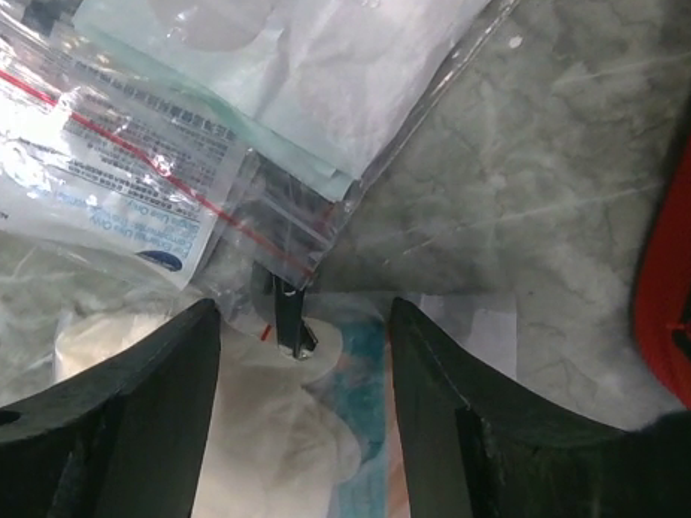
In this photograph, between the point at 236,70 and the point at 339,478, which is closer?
the point at 236,70

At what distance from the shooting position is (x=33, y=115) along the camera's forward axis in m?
0.119

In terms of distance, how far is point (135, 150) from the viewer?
4.81 inches

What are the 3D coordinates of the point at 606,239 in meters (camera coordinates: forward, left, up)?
(0.145, -0.064, 0.005)

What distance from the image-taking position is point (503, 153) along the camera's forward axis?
13.7cm

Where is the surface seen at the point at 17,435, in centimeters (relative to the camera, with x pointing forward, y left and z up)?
(6.2, 3.5, -1.9)

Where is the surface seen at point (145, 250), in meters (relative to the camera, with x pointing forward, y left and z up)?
(0.133, 0.046, 0.002)

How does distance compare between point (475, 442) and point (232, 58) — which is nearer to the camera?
point (475, 442)

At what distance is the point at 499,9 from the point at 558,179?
4.2 centimetres

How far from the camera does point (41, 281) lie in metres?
0.148

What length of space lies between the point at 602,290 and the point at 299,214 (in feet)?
0.260

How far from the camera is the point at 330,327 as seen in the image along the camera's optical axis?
0.499ft

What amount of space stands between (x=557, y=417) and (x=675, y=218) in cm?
7.6

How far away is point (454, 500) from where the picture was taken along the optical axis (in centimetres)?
7.5

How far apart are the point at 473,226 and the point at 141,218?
0.256 ft

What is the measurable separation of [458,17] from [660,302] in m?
0.077

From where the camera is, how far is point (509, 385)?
0.092 m

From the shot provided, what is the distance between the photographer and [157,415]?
94 mm

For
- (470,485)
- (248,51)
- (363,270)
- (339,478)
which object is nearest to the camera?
(470,485)

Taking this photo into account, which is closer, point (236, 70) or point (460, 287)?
point (236, 70)

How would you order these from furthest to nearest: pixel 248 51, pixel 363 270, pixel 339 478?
pixel 339 478
pixel 363 270
pixel 248 51

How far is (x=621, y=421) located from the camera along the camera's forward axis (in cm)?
16.6

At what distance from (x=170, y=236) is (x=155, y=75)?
0.035 metres
